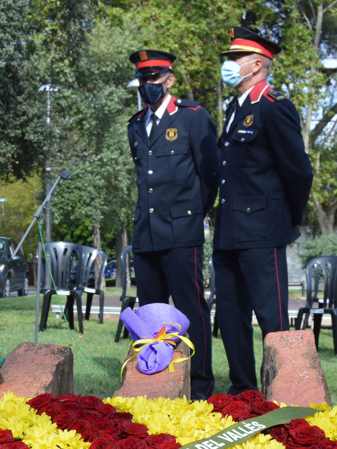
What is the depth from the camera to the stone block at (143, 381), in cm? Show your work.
Edges: (113, 393), (190, 393)
Physical size across the view: about 33.2 cm
Size in the image = 190 - 113 = 77 px
Focal length: about 710 px
Distance from the camera = focal length * physical size / size in the image = 710 * 33.2 / 77 = 306.1 cm
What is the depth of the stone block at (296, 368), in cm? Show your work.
Edges: (298, 330), (298, 406)
Physical size across the view: about 30.4 cm
Size in the image = 406 - 330 = 76 px
Distance from the camera = focal length * physical size / size in the image = 710 * 30.4 / 76 = 284.0 cm
